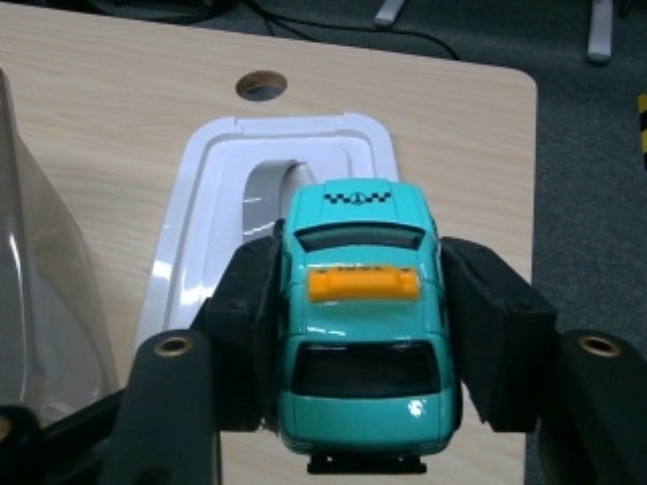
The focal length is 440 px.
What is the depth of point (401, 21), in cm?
166.7
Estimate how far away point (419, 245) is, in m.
0.093
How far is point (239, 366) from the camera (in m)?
0.072
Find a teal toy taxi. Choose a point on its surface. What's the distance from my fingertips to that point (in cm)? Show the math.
Where the fingertips would meet: pixel (357, 267), depth ≈ 11.2 cm
Teal toy taxi: pixel (368, 384), depth ≈ 7.9 cm
Forward = object depth - fingertip depth = 7.9 - 11.2 = -3.3 cm
Right of the fingertips ≈ 0.0 cm
Down from the fingertips ≈ 1.9 cm
Total distance = sqrt(forward^2 + right^2 + down^2) = sqrt((-3.3)^2 + 0.0^2 + 1.9^2) = 3.8 cm
